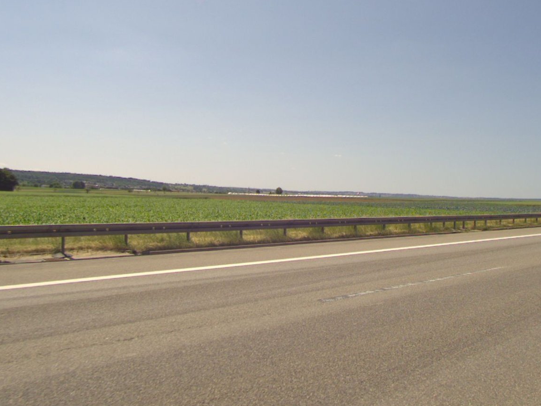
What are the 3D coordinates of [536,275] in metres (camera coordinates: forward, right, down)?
(9.61, 5.41, 1.43)

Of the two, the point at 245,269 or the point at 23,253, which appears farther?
the point at 23,253

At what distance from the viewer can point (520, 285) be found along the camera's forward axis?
845cm

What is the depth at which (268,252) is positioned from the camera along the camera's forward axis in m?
13.5

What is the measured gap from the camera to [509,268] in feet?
34.9

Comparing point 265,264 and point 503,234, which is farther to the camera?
point 503,234

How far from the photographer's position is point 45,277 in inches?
340

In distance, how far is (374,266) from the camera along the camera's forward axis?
1070 centimetres

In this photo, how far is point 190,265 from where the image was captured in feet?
34.7

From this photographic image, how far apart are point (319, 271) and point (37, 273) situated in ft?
18.7

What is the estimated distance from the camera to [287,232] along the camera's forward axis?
747 inches

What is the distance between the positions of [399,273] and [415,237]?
1012 centimetres

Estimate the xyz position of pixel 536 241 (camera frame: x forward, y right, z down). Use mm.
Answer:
(18155, 10241, 1422)

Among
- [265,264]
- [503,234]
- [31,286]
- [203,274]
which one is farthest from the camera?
[503,234]

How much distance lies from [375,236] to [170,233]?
875 centimetres

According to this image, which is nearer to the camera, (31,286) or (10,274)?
(31,286)

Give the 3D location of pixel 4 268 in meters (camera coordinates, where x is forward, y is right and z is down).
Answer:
(9.85, -5.65, 1.33)

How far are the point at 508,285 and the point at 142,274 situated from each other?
6795 mm

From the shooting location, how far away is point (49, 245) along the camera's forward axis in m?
12.6

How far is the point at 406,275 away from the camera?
30.8ft

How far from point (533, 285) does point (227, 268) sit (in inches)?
234

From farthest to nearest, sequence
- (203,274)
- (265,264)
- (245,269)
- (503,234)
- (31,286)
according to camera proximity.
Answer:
(503,234)
(265,264)
(245,269)
(203,274)
(31,286)

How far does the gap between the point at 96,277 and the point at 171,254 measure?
351cm
